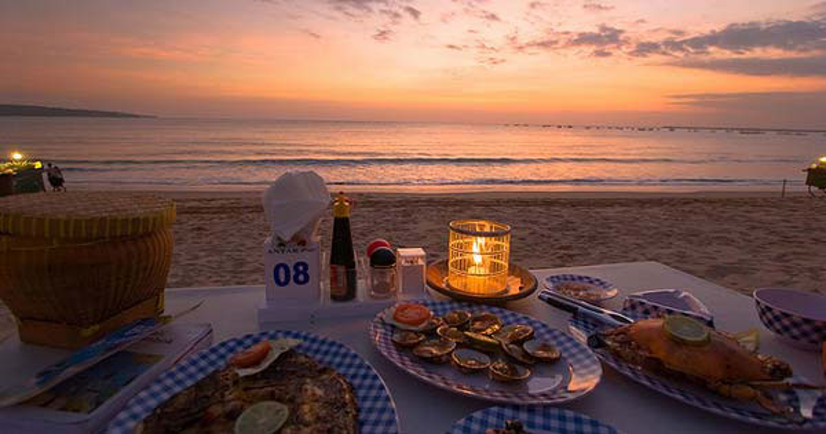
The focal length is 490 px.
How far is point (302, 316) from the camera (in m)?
0.77
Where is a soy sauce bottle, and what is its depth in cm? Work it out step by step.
Pixel: (342, 254)
Endpoints: (340, 193), (343, 301)
Size in the image = sqrt((343 - 340)**2 + (301 - 193)**2) = 108 px
True size ~ 17.8 cm
Depth = focal length * true size / size in the image = 490 * 17.8 / 108 = 80.8 cm
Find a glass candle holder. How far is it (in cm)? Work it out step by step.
Pixel: (478, 256)
Endpoints: (478, 221), (479, 294)
Size in the image = sqrt((479 - 478)**2 + (294 - 221)**2) = 73 px
True size ~ 12.6 cm
Depth = focal length * true size / size in the image = 490 * 12.6 / 73 = 84.6 cm
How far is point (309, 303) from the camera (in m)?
0.78
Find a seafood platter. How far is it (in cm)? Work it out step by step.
Pixel: (486, 353)
Endpoints: (371, 325), (599, 378)
Size in the image = sqrt((599 - 371)**2 + (378 - 325)**2) = 234 px
True size ~ 31.1 cm
Depth = focal length * true size / size in the image = 490 * 31.1 / 234 = 65.1 cm
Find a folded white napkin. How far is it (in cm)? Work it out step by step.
Pixel: (295, 204)
Endpoints: (273, 233), (318, 177)
Size in the image = sqrt((318 - 273)**2 + (233 - 177)**2) = 72 px
True size ~ 11.2 cm
Depth = focal length * true size / size in the image = 490 * 11.2 / 72 = 76.2 cm
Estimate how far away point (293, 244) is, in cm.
77.0
